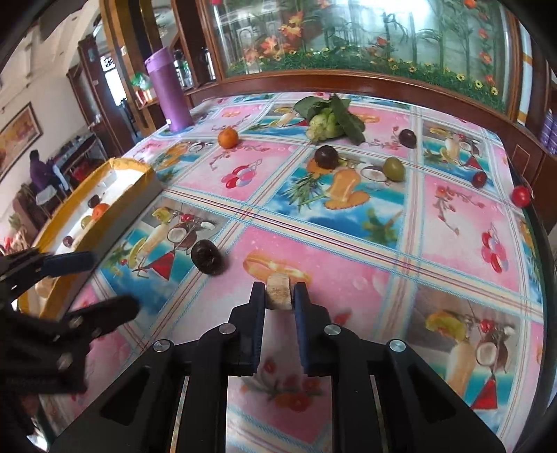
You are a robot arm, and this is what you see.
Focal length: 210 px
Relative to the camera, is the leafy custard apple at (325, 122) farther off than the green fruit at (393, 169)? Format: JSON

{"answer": true}

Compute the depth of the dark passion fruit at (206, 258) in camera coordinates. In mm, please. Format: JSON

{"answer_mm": 148}

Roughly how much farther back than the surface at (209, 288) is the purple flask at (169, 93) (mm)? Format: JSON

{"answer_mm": 215}

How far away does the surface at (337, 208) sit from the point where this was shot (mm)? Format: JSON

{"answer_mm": 184}

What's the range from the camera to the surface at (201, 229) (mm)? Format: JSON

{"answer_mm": 194}

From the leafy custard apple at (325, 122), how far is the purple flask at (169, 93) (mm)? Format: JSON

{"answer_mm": 374}

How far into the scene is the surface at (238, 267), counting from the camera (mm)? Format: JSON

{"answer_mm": 160}

